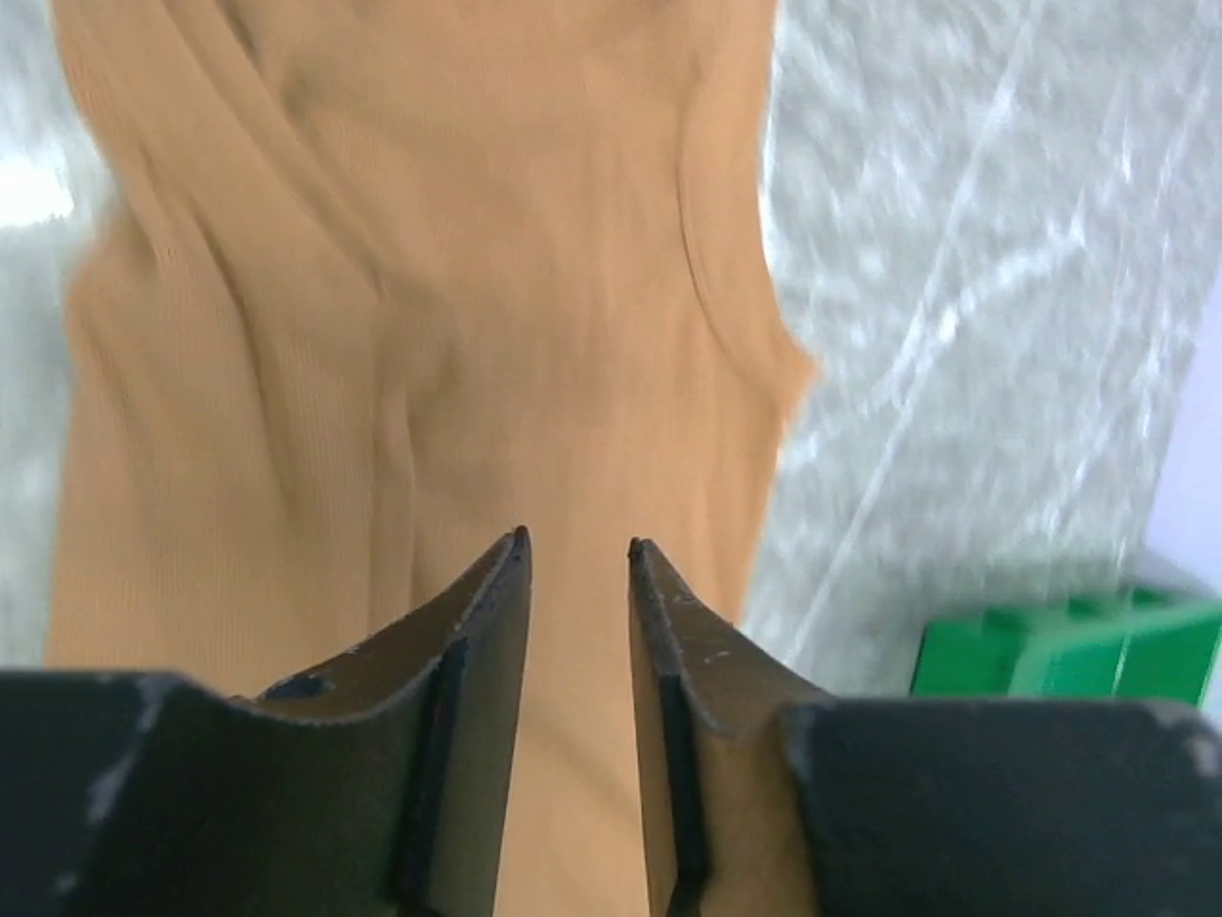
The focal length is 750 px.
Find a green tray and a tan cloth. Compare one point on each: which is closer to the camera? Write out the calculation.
Green tray: at (1066, 635), depth ≈ 43.0 cm
Tan cloth: at (422, 291), depth ≈ 23.5 cm
Compare the depths: 23.5 < 43.0
Answer: tan cloth
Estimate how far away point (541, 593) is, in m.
0.285
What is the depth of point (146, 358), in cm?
19.7
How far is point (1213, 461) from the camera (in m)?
0.626
